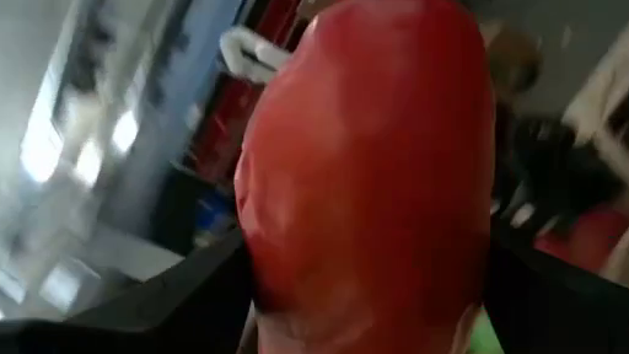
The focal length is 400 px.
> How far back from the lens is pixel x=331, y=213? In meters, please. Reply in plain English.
Along the camera's viewing axis, pixel x=331, y=213 is 0.086 m out.
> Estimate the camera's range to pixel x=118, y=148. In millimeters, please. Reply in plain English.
Measured from the camera, pixel x=118, y=148 is 4283 mm away.
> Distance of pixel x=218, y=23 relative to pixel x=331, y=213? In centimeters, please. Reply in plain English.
Pixel x=218, y=23 lies at a distance from pixel x=331, y=213 of about 427.9 cm.
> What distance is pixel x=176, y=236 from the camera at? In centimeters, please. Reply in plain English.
The z-distance from the camera to pixel x=176, y=236 is 464.8 cm.
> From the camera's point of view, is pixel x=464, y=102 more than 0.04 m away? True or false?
true
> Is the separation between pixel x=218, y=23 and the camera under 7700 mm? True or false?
true
